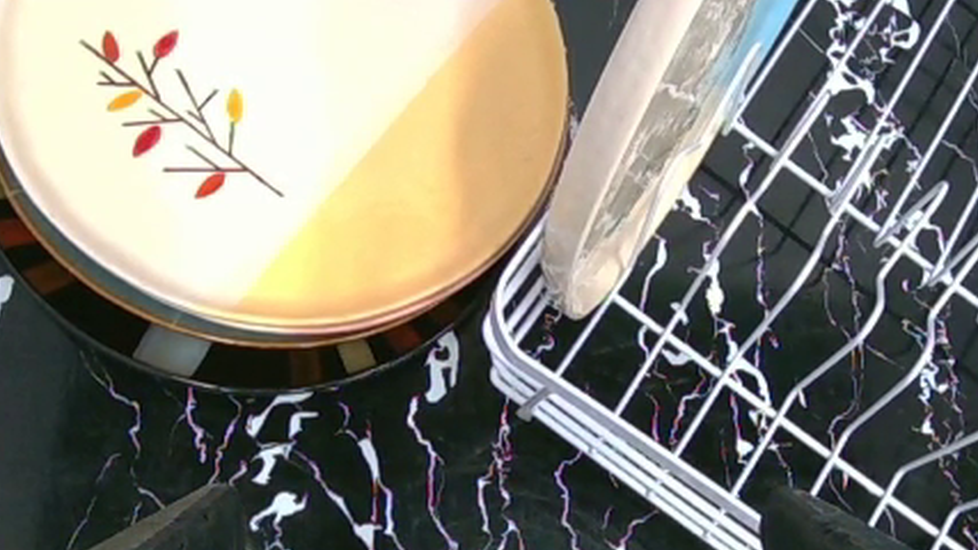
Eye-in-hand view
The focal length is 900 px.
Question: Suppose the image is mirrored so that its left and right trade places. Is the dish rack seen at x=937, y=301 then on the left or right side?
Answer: Left

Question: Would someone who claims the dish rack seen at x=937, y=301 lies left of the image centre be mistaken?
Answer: Yes

